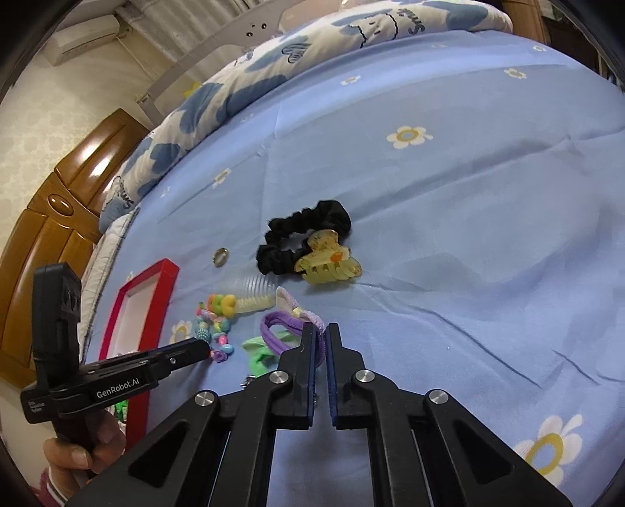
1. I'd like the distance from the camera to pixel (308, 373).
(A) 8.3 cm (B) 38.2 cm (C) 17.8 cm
(A)
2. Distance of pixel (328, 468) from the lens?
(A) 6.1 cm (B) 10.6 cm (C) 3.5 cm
(B)
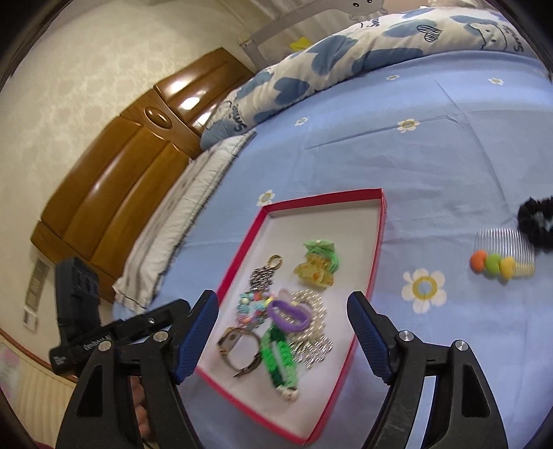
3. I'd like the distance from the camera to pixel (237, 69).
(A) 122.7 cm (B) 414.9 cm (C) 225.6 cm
(A)
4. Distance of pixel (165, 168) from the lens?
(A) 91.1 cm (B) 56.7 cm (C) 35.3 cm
(A)
